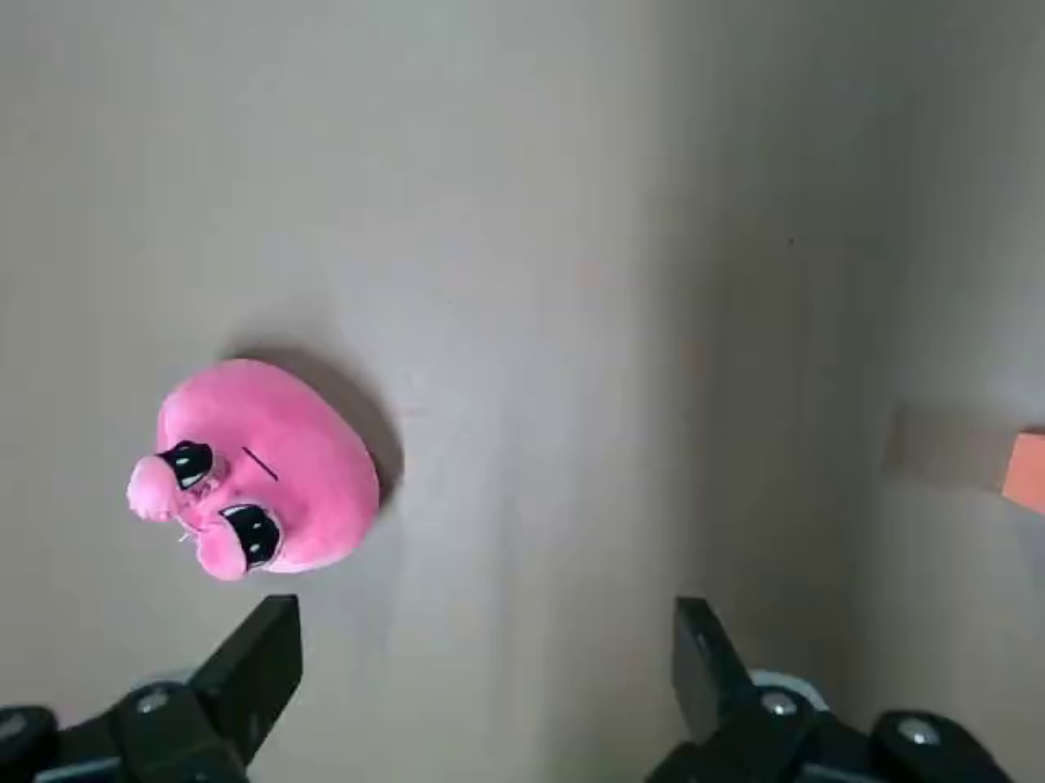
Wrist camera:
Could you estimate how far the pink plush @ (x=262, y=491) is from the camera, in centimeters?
47.0

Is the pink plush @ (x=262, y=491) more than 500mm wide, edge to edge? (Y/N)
N

